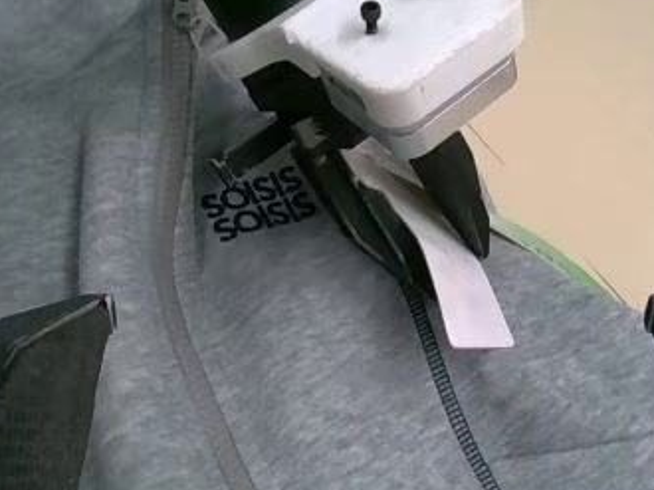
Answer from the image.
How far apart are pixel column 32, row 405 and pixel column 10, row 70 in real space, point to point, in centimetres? 26.4 centimeters
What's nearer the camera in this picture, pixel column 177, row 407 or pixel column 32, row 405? Pixel column 32, row 405
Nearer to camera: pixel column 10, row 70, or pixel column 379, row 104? Pixel column 379, row 104
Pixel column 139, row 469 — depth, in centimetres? 20.8 centimeters
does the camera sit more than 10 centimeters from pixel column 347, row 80 Yes
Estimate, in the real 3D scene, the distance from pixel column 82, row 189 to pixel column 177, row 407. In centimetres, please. 9.4 centimeters
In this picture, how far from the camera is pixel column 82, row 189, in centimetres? 27.5 centimeters
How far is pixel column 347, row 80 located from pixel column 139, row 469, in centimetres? 11.6 centimeters
